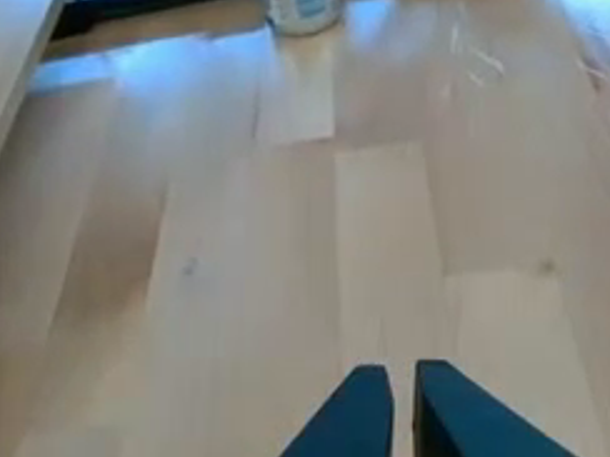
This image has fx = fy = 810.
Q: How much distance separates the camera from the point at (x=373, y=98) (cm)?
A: 46.1 cm.
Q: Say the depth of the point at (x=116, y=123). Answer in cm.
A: 49.9 cm.
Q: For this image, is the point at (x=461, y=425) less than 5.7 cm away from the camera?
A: No.
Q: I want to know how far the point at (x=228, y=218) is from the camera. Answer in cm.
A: 41.2 cm.
